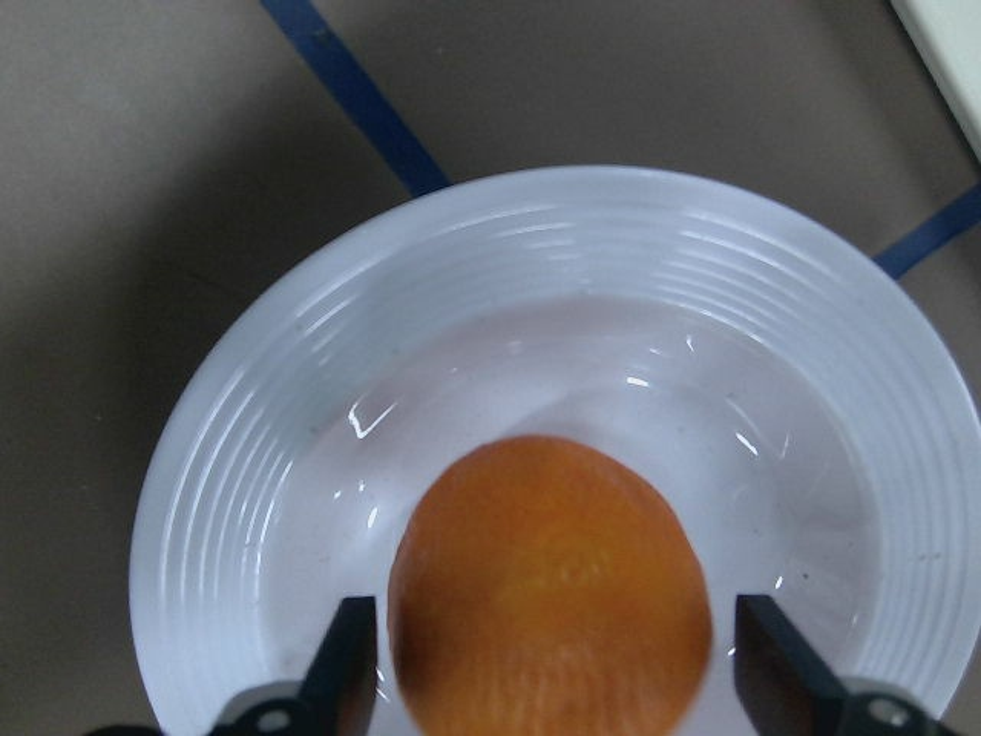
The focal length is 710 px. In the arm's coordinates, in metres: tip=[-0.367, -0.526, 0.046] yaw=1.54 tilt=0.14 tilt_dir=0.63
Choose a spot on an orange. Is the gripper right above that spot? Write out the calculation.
Orange: pixel (549, 601)
Going straight down, the gripper lands at: (520, 519)
Gap right in the picture ~ -0.005 m (as if seen from straight overhead; perspective puts the point's pixel right of the landing spot)
Gap up in the picture ~ 0.023 m (as if seen from straight overhead; perspective puts the point's pixel below the landing spot)
Picture right, in the arm's axes = (cos(yaw), sin(yaw)) = (cos(1.54), sin(1.54)) = (0.031, 1.000)
Picture up, in the arm's axes = (-sin(yaw), cos(yaw)) = (-1.000, 0.031)
Move = gap right * picture right + gap up * picture up = -0.005 * (0.031, 1.000) + 0.023 * (-1.000, 0.031) = (-0.023, -0.004) m
Target = tip + move = (-0.367, -0.526) + (-0.023, -0.004) = (-0.390, -0.530) m
Length of the move = sqrt((-0.023)**2 + (-0.004)**2) = 0.023 m
Lined up (within 0.02 m)? 0.023 >= 0.02, so no
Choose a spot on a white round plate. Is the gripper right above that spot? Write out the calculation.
White round plate: pixel (659, 318)
Going straight down, the gripper lands at: (520, 519)
Gap right in the picture ~ 0.033 m
Gap up in the picture ~ 0.064 m
Picture right, in the arm's axes = (cos(yaw), sin(yaw)) = (cos(1.54), sin(1.54)) = (0.031, 1.000)
Picture up, in the arm's axes = (-sin(yaw), cos(yaw)) = (-1.000, 0.031)
Move = gap right * picture right + gap up * picture up = 0.033 * (0.031, 1.000) + 0.064 * (-1.000, 0.031) = (-0.063, 0.035) m
Target = tip + move = (-0.367, -0.526) + (-0.063, 0.035) = (-0.430, -0.491) m
Length of the move = sqrt((-0.063)**2 + 0.035**2) = 0.072 m
Lined up (within 0.02 m)? 0.072 >= 0.02, so no
